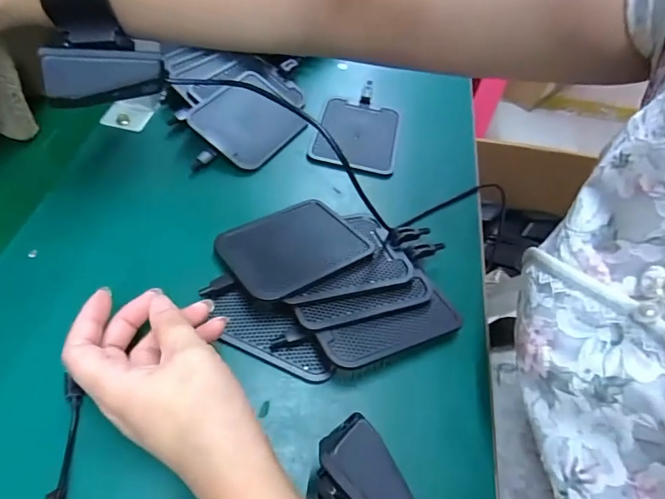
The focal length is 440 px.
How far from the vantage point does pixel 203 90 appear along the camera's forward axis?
15.56 inches

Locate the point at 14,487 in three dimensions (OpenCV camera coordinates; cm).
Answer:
(-18.8, 14.0, 24.4)

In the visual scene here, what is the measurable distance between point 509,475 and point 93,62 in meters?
0.366

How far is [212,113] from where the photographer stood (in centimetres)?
38.6

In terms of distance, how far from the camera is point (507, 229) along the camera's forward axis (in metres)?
1.100

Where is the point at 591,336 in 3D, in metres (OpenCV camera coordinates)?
(0.115, 0.039, 0.210)

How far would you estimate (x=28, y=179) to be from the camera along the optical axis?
362mm

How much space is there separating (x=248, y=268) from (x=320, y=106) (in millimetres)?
218

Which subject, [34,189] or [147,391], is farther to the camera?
[34,189]

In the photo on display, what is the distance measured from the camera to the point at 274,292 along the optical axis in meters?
0.288

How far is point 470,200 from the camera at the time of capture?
0.394 meters

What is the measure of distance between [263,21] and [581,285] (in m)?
0.224

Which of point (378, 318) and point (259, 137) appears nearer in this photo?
point (378, 318)

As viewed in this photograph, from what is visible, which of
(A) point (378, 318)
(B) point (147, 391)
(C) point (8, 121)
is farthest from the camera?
(C) point (8, 121)

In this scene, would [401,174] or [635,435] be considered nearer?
[635,435]

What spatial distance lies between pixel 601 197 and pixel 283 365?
19.2cm

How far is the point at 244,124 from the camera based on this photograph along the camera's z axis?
39.6 centimetres

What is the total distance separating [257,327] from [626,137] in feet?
0.720

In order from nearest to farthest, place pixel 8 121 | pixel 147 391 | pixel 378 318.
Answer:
1. pixel 147 391
2. pixel 378 318
3. pixel 8 121

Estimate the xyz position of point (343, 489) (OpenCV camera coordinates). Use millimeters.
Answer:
(5, 107, 198)

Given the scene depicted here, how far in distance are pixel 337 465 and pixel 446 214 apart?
0.240 metres

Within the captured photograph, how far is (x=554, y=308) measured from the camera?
8.54 inches

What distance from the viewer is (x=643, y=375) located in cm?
19.0
